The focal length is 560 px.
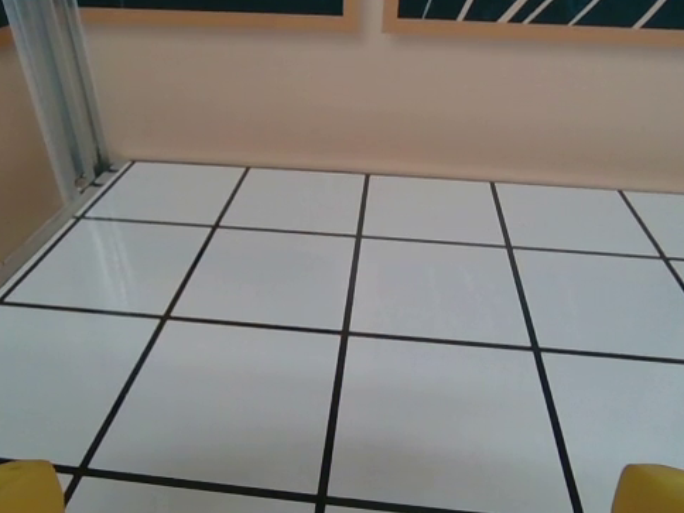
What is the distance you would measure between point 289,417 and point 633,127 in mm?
378

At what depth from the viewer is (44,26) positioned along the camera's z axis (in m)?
0.440

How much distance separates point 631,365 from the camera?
0.282m

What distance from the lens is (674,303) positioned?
1.072ft

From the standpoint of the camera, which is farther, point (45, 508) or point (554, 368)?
point (554, 368)

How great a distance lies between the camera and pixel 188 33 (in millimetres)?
459

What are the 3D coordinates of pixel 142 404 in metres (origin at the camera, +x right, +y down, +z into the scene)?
(-0.092, 0.068, 0.251)

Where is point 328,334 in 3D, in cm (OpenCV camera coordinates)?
(-0.7, 4.2, 29.6)

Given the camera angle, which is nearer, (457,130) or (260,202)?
(260,202)

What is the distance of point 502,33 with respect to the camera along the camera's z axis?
1.426 feet

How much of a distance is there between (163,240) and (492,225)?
0.227m

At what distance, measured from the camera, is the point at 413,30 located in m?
0.440

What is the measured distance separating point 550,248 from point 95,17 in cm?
39.9

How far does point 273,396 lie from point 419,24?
316 millimetres

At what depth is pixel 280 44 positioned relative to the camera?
456mm

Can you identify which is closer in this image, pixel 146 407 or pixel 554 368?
pixel 146 407

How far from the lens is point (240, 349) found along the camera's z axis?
284mm
